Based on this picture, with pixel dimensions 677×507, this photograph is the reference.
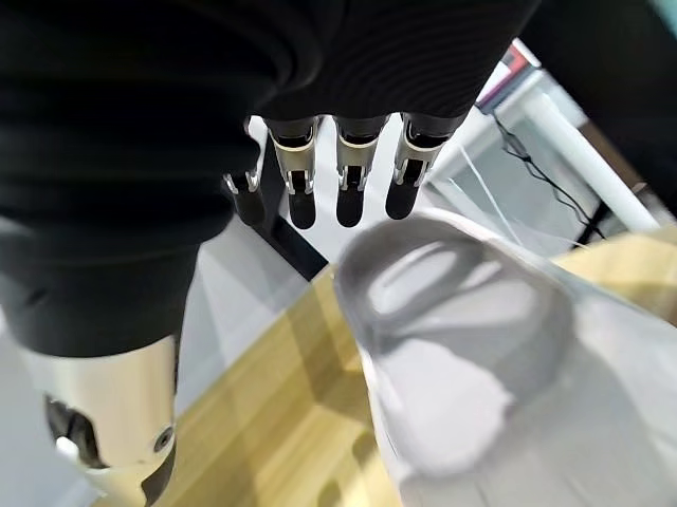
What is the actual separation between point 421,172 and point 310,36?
0.341 feet

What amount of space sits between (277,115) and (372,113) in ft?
0.078

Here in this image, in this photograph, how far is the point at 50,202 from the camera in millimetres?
48

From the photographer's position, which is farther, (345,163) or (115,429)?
(345,163)

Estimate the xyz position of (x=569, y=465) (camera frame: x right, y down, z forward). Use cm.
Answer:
(10.6, 8.4, 14.3)

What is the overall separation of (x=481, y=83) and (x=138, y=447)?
0.117 m

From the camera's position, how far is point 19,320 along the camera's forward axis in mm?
56

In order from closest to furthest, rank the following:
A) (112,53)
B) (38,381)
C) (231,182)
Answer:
(112,53) < (38,381) < (231,182)

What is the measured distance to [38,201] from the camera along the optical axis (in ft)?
0.155

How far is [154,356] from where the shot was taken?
2.67 inches

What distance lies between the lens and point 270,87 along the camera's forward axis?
0.184 feet

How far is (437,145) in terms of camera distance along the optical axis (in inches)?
4.96

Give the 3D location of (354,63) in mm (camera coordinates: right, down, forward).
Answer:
(6, -41, 67)

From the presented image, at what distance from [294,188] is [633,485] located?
191 millimetres

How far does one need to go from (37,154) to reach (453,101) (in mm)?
84

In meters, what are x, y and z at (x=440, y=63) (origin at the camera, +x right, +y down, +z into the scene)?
(0.024, -0.042, 0.069)

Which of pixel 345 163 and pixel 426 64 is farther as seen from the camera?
pixel 345 163

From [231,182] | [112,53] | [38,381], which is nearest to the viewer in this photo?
[112,53]

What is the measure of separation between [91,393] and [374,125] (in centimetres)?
11.4

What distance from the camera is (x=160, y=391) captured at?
0.073m

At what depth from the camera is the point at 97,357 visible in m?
0.061

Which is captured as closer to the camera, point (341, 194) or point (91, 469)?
point (91, 469)

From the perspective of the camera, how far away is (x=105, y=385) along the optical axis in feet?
0.211
